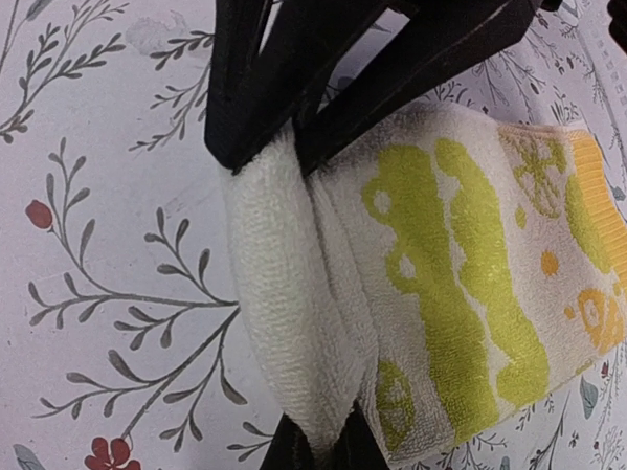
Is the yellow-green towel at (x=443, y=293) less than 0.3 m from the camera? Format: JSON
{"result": true}
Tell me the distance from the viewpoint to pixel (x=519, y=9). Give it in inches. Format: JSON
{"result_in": 2.5}
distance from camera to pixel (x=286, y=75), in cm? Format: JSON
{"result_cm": 6.4}
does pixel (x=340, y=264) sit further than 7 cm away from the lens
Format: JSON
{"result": true}
